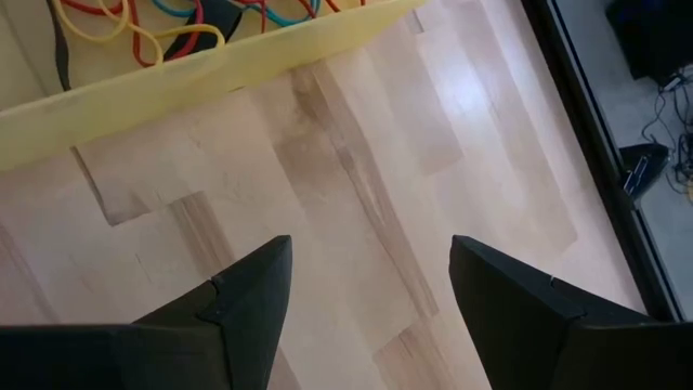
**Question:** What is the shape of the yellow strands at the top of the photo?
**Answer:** Thin and curved, forming loops

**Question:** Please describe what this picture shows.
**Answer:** The picture shows two dark gripper fingers above a light wooden surface, with a pale yellow bin holding colourful bands or cords at the upper left and a black edge with dark objects and cables beyond it at the right.

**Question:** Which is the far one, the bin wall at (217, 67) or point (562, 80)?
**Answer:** point (562, 80)

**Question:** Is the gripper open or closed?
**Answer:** Open

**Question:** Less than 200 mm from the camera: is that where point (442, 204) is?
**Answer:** no

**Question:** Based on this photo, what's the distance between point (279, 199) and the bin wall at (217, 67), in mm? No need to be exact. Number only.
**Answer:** 78

